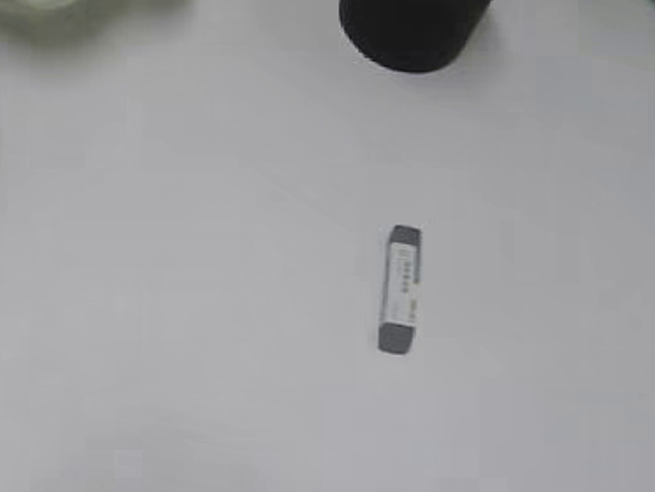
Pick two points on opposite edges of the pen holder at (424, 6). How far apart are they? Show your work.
True size ≈ 8.0 cm
Edge pixels: (339, 8), (487, 8)
Size in pixels = 487 − 339 = 148 px
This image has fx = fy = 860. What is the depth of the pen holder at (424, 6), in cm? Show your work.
Depth = focal length × true size / size in pixels = 860 × 8.0 / 148 = 46.5 cm
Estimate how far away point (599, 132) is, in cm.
50.1
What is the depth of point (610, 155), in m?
0.496
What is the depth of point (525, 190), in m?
0.474
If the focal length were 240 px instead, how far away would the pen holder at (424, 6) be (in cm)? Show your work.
Depth = focal length × true size / size in pixels = 240 × 8.0 / 148 = 13.0 cm
